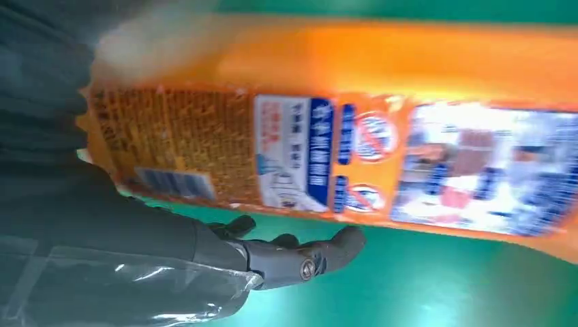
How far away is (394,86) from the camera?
91 millimetres

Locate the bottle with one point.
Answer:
[382,136]
